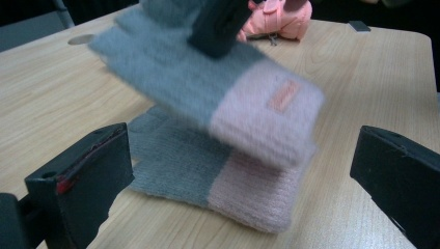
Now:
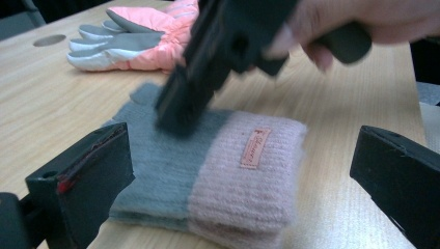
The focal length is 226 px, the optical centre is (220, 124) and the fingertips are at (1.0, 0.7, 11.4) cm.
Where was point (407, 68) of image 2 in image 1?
[427, 67]
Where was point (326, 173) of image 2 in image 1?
[342, 175]
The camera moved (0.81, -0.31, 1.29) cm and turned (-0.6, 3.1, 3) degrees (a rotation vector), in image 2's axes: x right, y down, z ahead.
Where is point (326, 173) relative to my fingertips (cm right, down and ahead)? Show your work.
Same point in image 1: (342, 175)
Lens distortion: small
Without the rotation = (342, 175) rotated by (0.6, -3.1, -3) degrees = (329, 165)
Disparity in y = 165 − 173 = -8 px, too small to triangulate
Depth by eye ≈ 15.8 cm
Right of the camera = (x − centre x) × depth / focal length = (326 − 220) × 15.8 / 226 = 7.4 cm
Down from the camera = (y − centre y) × depth / focal length = (173 − 124) × 15.8 / 226 = 3.4 cm
From the fingertips = (right, down, depth) − fingertips = (7.4, 3.4, 15.8) − (1.0, 0.7, 11.4) = (6.4, 2.7, 4.4) cm
Between the fingers? no
